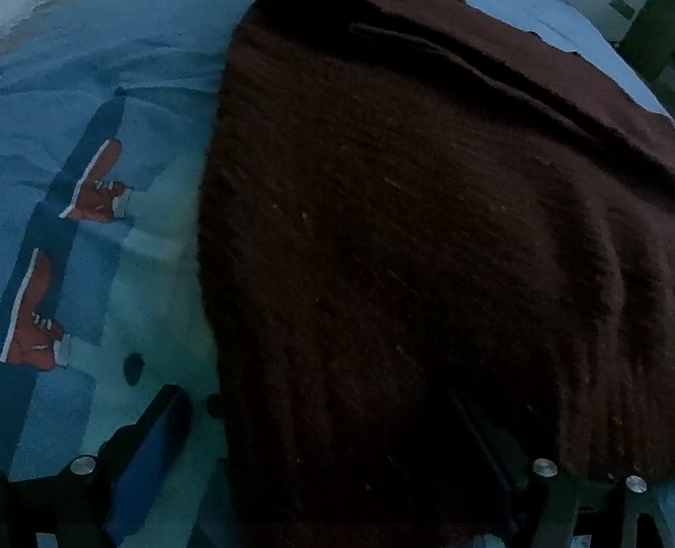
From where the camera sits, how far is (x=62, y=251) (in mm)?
130

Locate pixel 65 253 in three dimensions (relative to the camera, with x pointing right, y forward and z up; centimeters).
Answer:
(-11.8, 12.9, 1.1)

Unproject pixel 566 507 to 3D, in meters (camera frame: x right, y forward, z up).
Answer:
(0.050, 0.056, -0.049)

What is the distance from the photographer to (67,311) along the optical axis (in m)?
0.119

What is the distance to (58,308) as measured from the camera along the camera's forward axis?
11.9 cm

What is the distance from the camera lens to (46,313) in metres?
0.116

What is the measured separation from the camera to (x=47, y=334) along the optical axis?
11.3 centimetres

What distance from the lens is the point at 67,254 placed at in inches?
5.10

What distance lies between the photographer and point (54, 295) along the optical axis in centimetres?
12.0

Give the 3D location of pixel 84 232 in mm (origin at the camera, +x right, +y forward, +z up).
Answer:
(-112, 136, 20)

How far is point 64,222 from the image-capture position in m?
0.136

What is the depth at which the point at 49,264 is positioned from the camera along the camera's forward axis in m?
0.125
